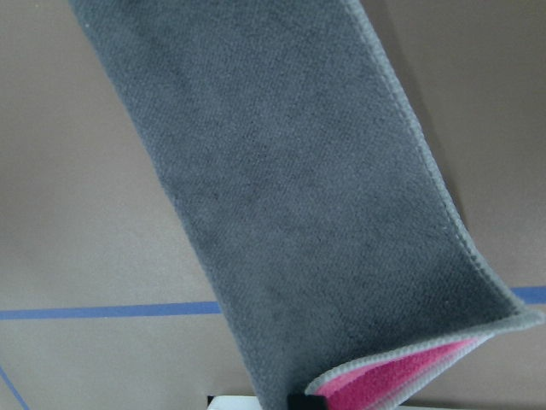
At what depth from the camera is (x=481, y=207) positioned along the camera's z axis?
18.0 cm

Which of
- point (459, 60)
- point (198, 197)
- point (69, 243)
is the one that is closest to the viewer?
point (459, 60)

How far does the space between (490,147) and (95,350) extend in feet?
1.091

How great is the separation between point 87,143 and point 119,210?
47 mm

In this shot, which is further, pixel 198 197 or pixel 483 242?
pixel 198 197

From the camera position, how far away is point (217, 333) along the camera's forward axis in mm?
274

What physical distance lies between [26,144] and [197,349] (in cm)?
18.5

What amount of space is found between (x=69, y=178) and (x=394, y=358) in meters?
0.226

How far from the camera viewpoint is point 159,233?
0.255 m

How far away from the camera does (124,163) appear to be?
0.785 feet

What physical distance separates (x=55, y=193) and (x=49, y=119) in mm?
54

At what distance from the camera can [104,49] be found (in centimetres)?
19.8

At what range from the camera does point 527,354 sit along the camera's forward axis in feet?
0.660

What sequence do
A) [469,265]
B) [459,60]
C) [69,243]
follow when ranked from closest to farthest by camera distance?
[459,60] < [469,265] < [69,243]

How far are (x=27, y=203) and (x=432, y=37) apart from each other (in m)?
0.284

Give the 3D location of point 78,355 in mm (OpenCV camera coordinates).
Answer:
(-174, 135, 350)

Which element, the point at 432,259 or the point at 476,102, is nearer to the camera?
the point at 476,102

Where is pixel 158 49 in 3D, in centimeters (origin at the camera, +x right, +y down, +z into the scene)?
(-5.6, -7.5, 19.1)

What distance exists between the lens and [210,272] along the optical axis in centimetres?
21.4

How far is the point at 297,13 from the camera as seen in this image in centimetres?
16.8

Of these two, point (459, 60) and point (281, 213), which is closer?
point (459, 60)

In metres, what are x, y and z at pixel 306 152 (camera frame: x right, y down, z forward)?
(0.016, -0.024, 0.188)

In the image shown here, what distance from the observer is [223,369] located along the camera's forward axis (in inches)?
11.37
